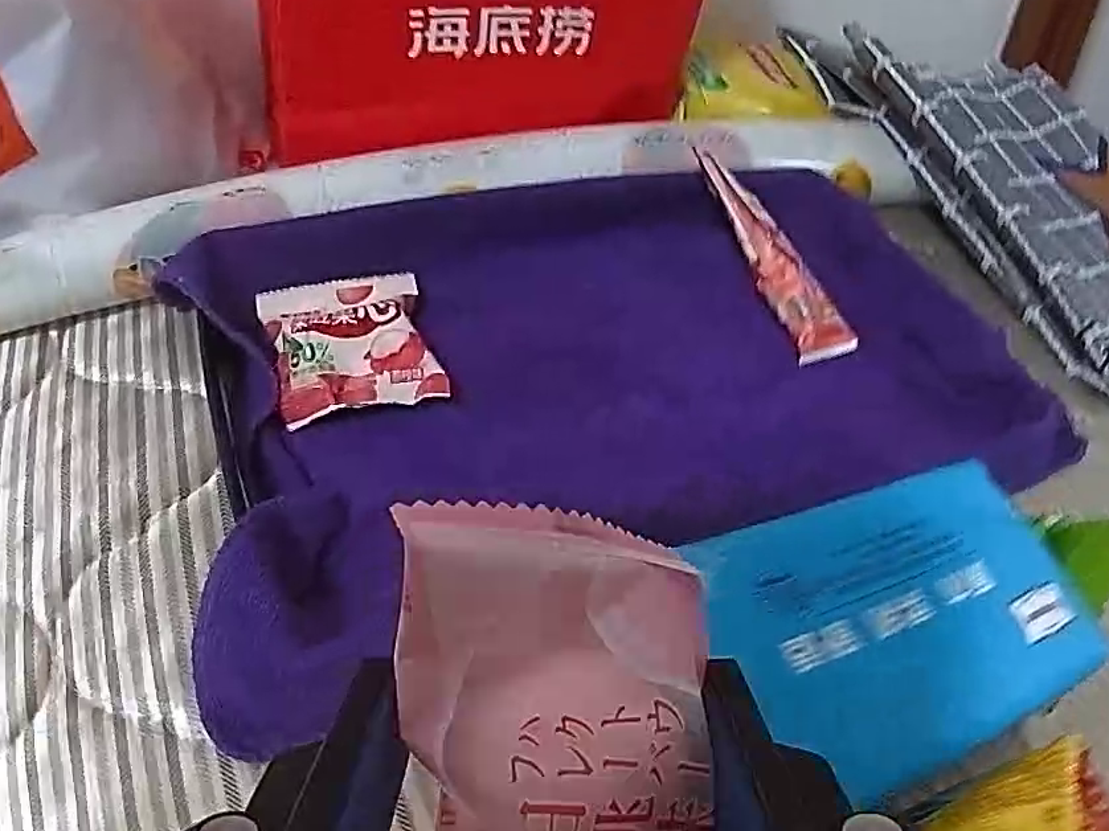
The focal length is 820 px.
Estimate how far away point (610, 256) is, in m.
0.382
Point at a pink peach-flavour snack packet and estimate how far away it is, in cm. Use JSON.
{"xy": [563, 720], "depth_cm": 10.3}
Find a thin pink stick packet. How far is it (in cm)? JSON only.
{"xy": [781, 257], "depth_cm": 36.4}
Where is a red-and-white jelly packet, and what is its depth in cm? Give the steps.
Pixel: (351, 356)
Opposite edges: (274, 363), (419, 331)
Size in pixels = √((419 - 274)² + (363 - 331)²) = 148 px
Real size ≈ 5.6 cm
Distance from the camera = focal length × real size / size in pixels = 820 × 5.6 / 148 = 31.0 cm
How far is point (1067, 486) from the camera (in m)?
0.335
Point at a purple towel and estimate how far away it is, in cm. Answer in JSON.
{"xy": [589, 363], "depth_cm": 33.4}
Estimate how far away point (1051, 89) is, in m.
0.531
